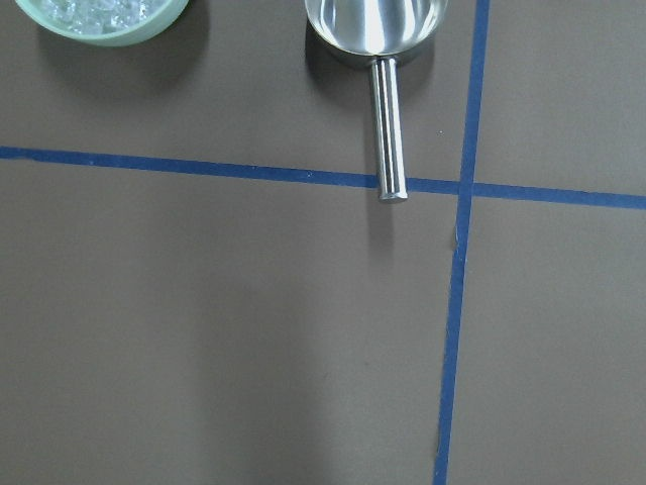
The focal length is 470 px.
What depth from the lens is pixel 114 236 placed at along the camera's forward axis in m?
0.36

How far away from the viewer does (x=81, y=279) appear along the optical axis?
14.38 inches

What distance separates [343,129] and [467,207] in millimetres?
110

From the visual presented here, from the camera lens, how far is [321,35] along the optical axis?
0.31m

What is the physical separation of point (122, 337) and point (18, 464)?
5.28 inches

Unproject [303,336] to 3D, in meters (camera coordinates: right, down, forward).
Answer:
(-0.016, 0.073, 0.357)

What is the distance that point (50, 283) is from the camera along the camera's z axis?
0.37m

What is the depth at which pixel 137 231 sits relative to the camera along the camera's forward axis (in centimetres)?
36.3

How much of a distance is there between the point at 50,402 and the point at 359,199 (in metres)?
0.29

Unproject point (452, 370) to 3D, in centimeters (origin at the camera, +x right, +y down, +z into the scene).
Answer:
(9.7, 9.8, 35.2)

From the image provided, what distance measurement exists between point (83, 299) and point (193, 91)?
0.602 feet

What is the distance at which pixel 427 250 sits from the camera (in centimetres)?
35.2

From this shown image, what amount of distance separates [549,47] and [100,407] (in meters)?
0.44

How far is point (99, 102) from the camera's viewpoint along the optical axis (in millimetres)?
363

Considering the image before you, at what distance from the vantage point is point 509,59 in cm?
34.9

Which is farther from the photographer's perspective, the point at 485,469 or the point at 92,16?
the point at 485,469

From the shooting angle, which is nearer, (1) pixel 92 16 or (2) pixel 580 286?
(1) pixel 92 16

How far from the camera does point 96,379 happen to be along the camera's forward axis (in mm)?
366

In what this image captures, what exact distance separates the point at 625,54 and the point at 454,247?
191 millimetres

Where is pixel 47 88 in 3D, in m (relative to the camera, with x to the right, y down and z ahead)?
(-0.217, -0.120, 0.365)
